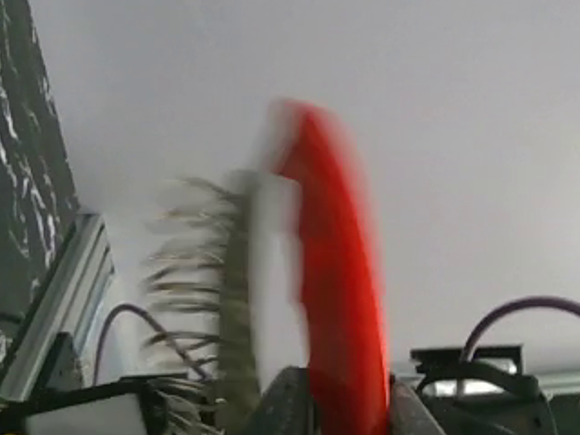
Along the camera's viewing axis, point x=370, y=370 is 13.3 cm out.
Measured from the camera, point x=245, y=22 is 76.6 cm away.
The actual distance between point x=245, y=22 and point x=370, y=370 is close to 67.6 cm.
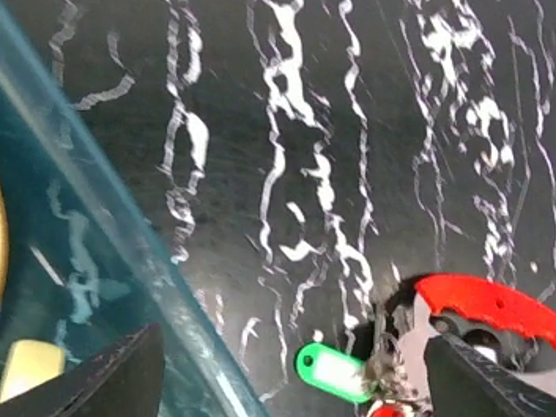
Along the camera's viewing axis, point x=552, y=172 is 39.4 cm out.
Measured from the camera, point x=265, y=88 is 32.8 cm away.
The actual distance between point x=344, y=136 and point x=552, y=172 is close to 15.2 cm.
